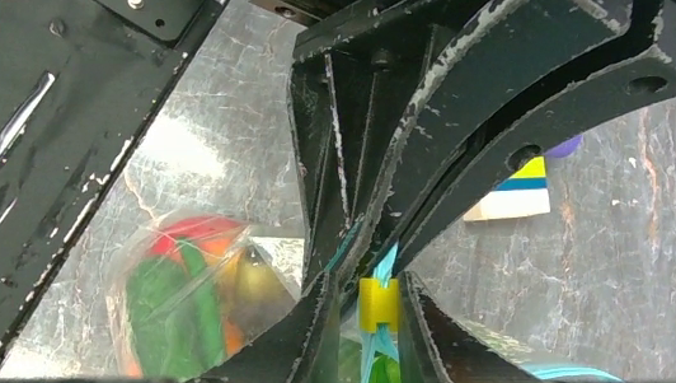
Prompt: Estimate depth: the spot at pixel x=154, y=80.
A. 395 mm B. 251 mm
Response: A

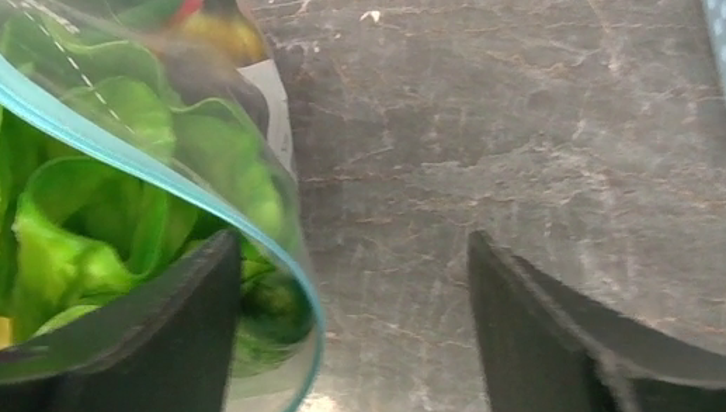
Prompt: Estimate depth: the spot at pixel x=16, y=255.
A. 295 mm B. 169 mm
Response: B

